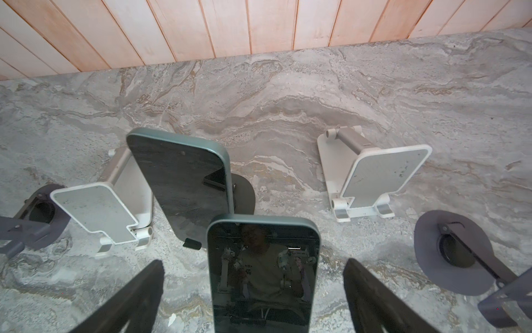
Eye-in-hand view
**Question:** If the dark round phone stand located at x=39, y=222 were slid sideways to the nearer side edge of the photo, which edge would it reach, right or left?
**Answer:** left

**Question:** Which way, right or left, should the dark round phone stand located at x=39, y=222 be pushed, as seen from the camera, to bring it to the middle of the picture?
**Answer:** right

